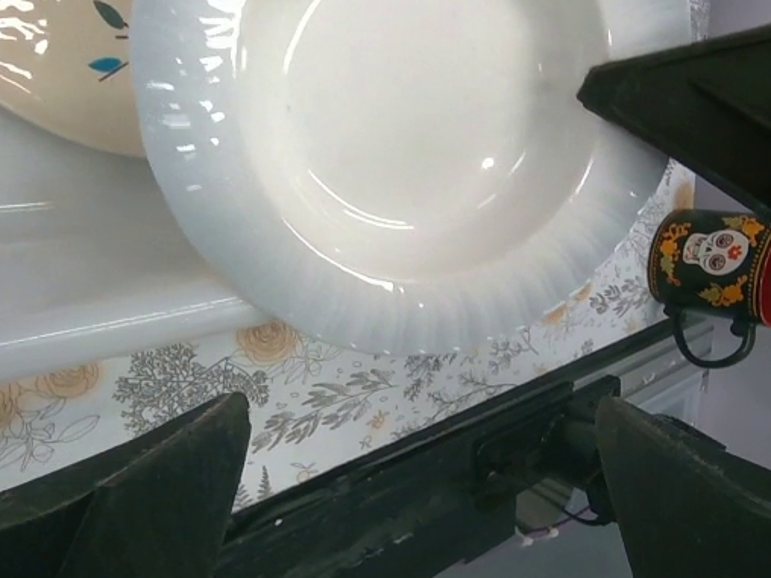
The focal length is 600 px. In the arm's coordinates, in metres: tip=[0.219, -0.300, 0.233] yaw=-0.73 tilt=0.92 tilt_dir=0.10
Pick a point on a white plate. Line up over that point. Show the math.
White plate: pixel (409, 134)
Where the gripper would land: (147, 293)
Offset right in the image ≈ 0.051 m
Offset up in the image ≈ 0.072 m
Image right, in the arm's axes = (cos(yaw), sin(yaw)) = (cos(-0.73), sin(-0.73)) = (0.745, -0.667)
Image up, in the arm's axes = (-sin(yaw), cos(yaw)) = (0.667, 0.745)
Move = offset right * image right + offset up * image up = 0.051 * (0.745, -0.667) + 0.072 * (0.667, 0.745) = (0.086, 0.020) m
Goal = tip + move = (0.219, -0.300) + (0.086, 0.020) = (0.305, -0.280) m
Length of the move = sqrt(0.086^2 + 0.020^2) = 0.088 m
Lined up already (within 0.02 m)? 0.088 >= 0.02, so no
